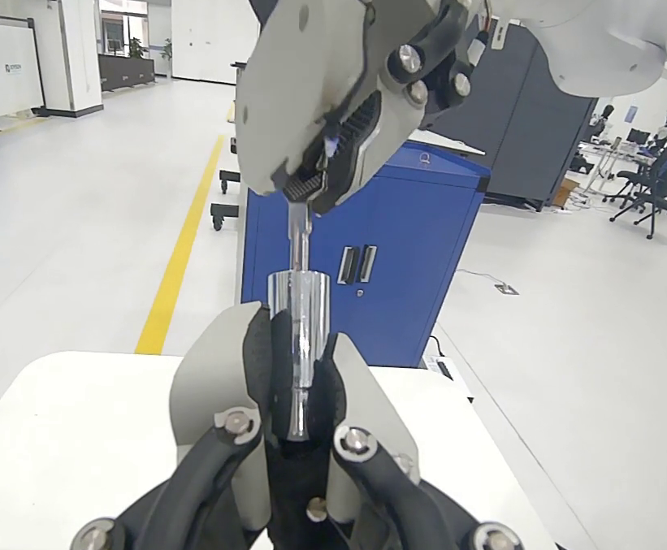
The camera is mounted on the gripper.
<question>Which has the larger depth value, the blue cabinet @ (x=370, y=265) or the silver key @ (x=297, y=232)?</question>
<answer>Between the silver key @ (x=297, y=232) and the blue cabinet @ (x=370, y=265), the one that lies farther from the camera is the blue cabinet.</answer>
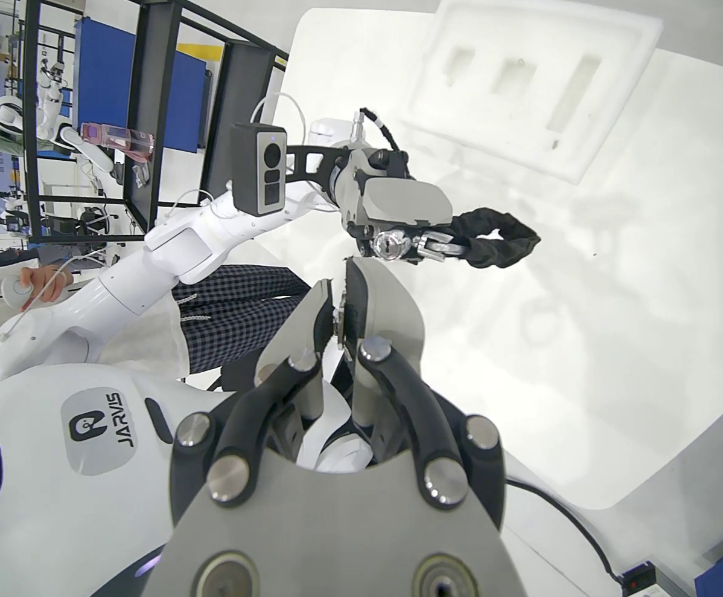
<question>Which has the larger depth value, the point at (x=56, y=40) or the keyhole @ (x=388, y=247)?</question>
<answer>Between the keyhole @ (x=388, y=247) and the point at (x=56, y=40), the one that lies farther from the camera is the point at (x=56, y=40).</answer>
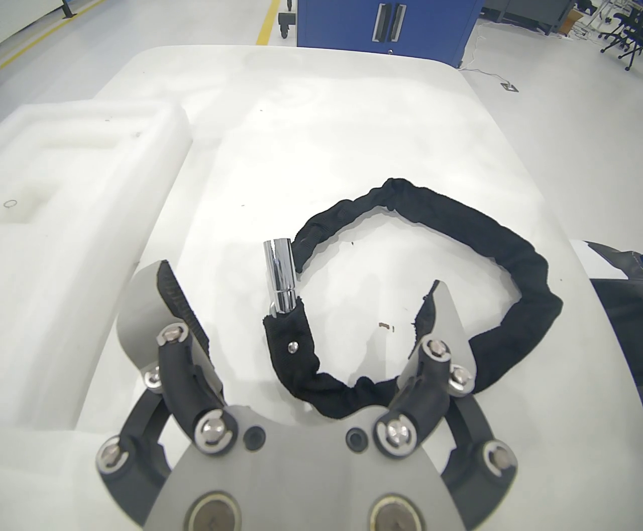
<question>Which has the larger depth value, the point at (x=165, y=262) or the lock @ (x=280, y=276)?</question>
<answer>Between the lock @ (x=280, y=276) and the point at (x=165, y=262), the one that lies farther from the camera is the lock @ (x=280, y=276).</answer>
